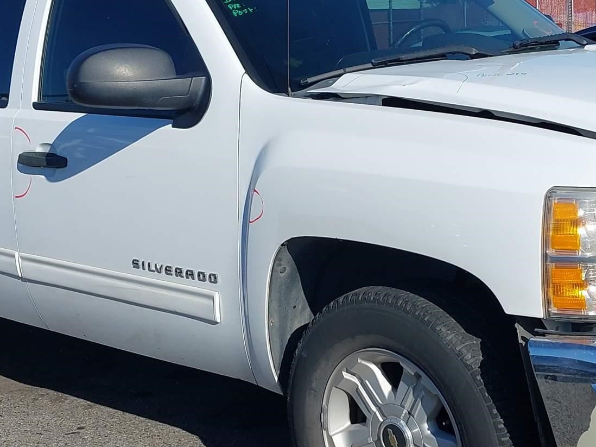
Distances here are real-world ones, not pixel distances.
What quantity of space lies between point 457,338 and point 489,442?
29 cm

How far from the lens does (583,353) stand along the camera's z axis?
9.65 ft

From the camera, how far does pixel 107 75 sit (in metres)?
3.80

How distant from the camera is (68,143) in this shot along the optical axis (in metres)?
4.43

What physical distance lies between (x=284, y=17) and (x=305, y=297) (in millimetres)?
1034

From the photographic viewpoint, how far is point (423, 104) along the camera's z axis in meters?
3.41

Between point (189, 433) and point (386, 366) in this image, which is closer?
point (386, 366)

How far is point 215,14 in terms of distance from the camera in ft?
13.4

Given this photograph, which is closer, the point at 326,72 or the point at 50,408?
the point at 326,72

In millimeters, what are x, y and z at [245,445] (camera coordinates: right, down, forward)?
(-220, 928, 4907)

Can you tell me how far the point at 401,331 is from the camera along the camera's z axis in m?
3.32

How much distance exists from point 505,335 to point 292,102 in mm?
1000

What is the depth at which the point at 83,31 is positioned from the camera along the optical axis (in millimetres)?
4631

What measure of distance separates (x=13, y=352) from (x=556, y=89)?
421cm

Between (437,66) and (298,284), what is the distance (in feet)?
2.79

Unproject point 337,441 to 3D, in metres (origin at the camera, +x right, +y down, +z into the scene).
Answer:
(0.12, 0.68, 3.65)

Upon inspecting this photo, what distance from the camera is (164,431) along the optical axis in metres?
5.15

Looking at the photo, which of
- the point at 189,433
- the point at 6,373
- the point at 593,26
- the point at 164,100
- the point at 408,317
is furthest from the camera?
the point at 593,26

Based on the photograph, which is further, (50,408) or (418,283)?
(50,408)

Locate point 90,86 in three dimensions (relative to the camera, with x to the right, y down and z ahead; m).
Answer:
(-0.66, -0.44, 3.80)

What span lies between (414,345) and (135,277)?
133 centimetres

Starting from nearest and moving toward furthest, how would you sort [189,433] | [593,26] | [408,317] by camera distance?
[408,317] < [189,433] < [593,26]

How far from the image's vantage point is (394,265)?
3.65 metres
